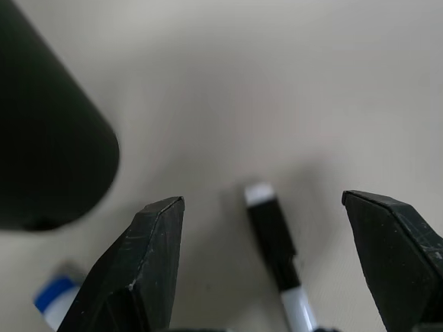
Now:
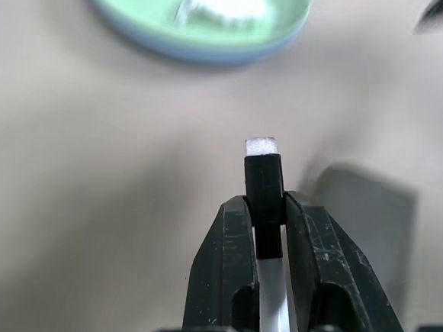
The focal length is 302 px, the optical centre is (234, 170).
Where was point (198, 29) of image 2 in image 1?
out of view
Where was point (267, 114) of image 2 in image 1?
out of view
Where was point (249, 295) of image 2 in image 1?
on the gripper
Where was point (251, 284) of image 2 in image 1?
on the gripper
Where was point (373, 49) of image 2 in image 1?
out of view
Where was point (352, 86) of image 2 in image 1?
out of view
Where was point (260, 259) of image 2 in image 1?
on the gripper
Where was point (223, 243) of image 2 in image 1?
on the gripper
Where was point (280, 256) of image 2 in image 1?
on the gripper
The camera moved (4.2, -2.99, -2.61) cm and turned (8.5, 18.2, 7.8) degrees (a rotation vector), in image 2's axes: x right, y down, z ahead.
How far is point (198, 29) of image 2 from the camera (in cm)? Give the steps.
Same point in image 1: out of view, so can't triangulate
Estimated depth ≈ 23.0 cm
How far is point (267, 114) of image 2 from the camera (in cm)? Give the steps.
Same point in image 1: out of view, so can't triangulate
Estimated depth ≈ 23.0 cm
